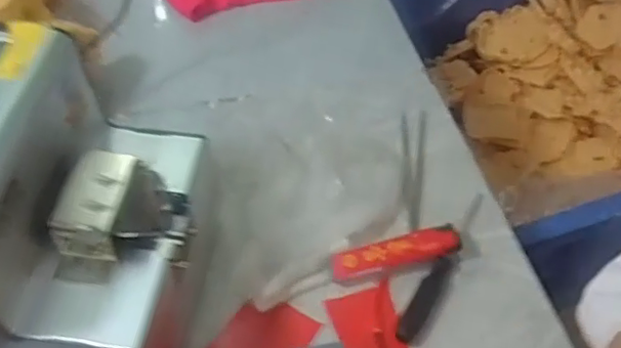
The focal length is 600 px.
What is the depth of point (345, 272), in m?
0.35
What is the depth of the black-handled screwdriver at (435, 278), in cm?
36.6
